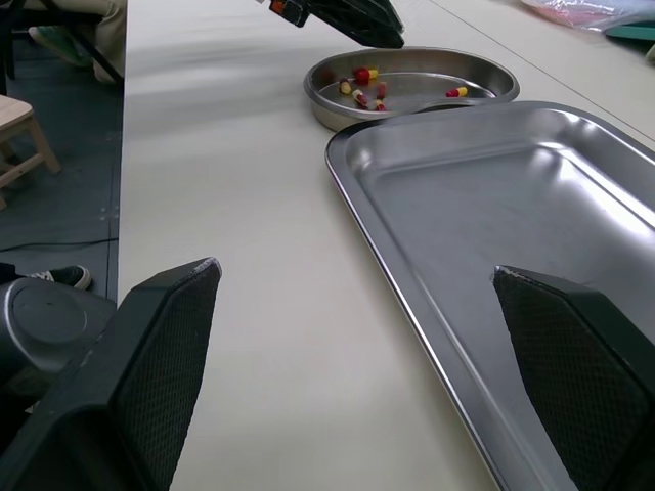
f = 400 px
distance from camera to point 355,230? (Unit: millimeters) A rough figure will do. Tell me briefly.
Close to 231 mm.
Please report the distance between the lens and point 568,146. (Unit: millimeters) A rough figure will do. Answer in a sentence.
Its depth is about 290 mm.
Estimate depth: point 466,357. (Unit: millimeters) A rough figure will do. Answer in a sentence.
That's 174 mm.
Can you estimate how far point 355,230 is from point 180,52? (Unit: millimeters) A rough figure will do. Answer in a sentence.
They're about 305 mm apart.
Depth reading at point 354,458? (Unit: millimeters) A rough figure will do. Answer in a sentence.
It's about 146 mm away.
Looking at this photo, is point 203,101 farther from the camera than point 180,52? Return a boolean.
false
What's the depth to point 275,273? (Unit: millimeters) A rough figure will do. Tell me briefly.
207 mm from the camera.
Kindly provide the distance between point 275,273 and point 203,101. (Unit: millimeters) A rough figure will do. Answer in a sentence.
They're about 202 mm apart.
